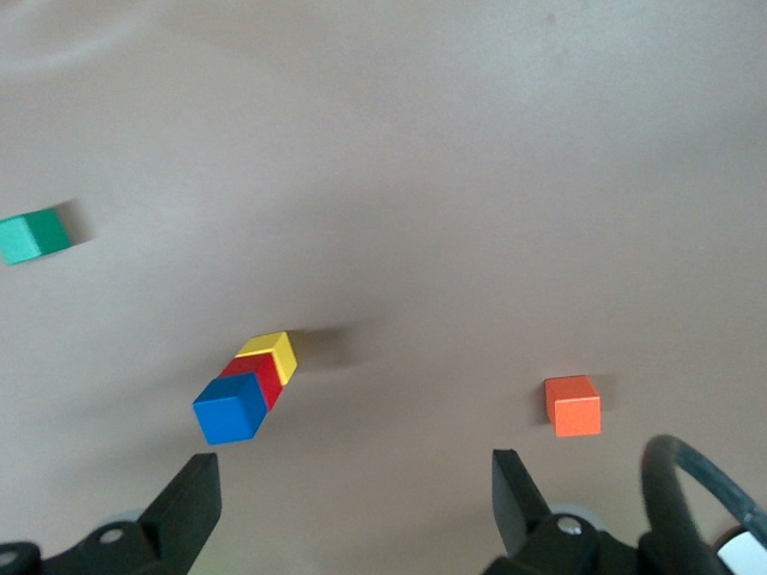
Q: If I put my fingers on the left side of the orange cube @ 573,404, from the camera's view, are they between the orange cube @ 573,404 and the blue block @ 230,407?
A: yes
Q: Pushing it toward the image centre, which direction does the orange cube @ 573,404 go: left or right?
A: left
